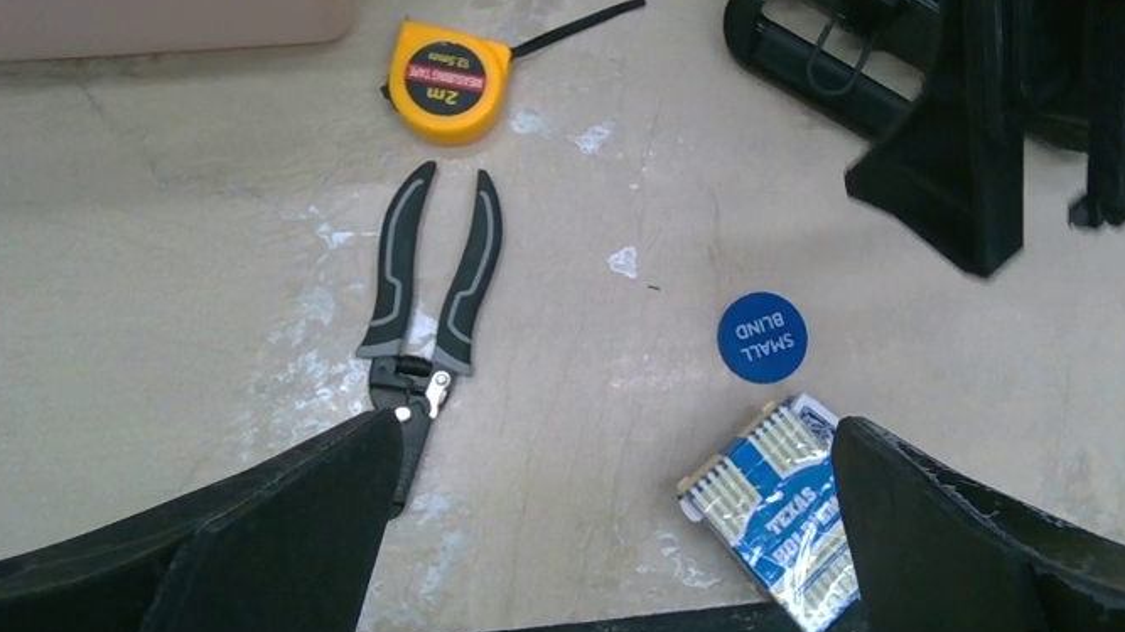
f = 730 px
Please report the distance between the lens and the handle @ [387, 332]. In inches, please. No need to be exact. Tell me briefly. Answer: The camera is separated from the handle @ [387, 332] by 14 in.
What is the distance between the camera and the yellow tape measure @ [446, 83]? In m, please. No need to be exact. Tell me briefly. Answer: The yellow tape measure @ [446, 83] lies at roughly 0.37 m from the camera.
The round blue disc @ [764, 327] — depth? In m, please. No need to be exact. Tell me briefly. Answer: The depth of the round blue disc @ [764, 327] is 0.39 m.
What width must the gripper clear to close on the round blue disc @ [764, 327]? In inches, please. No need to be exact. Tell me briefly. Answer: Edge to edge, the round blue disc @ [764, 327] spans 2 in.
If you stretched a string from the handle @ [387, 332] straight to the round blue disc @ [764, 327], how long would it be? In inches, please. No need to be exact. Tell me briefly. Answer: The estimated distance from the round blue disc @ [764, 327] to the handle @ [387, 332] is 8 in.
